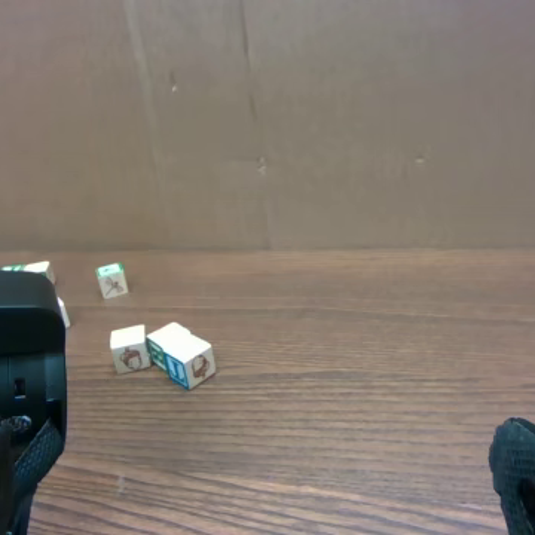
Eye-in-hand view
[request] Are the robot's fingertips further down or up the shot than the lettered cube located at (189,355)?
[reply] Down
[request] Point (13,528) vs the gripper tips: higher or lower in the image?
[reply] Lower
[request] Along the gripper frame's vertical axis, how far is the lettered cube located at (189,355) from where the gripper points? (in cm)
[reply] Down by 16.2 cm
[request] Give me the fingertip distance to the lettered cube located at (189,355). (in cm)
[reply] Approximately 31.2 cm
